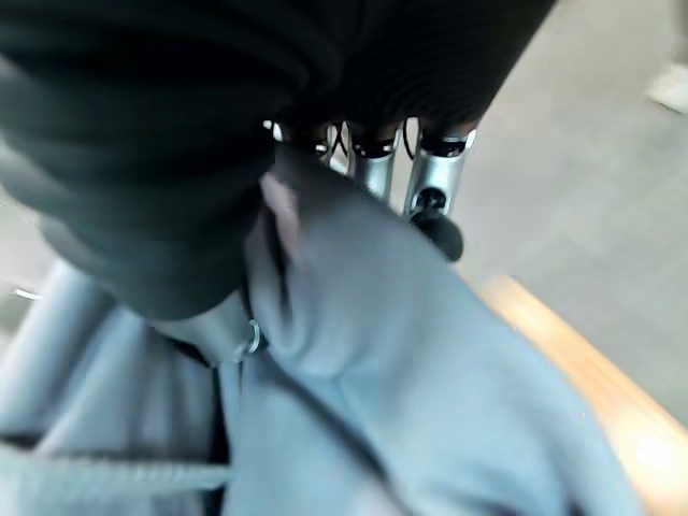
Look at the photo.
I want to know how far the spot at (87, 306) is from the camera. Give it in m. 0.080 metres
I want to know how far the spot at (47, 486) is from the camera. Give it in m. 0.071 metres
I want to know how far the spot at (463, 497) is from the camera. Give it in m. 0.084 metres
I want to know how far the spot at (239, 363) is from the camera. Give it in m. 0.093 metres
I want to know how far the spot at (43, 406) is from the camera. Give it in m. 0.074 metres
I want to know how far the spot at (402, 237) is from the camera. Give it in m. 0.089 metres
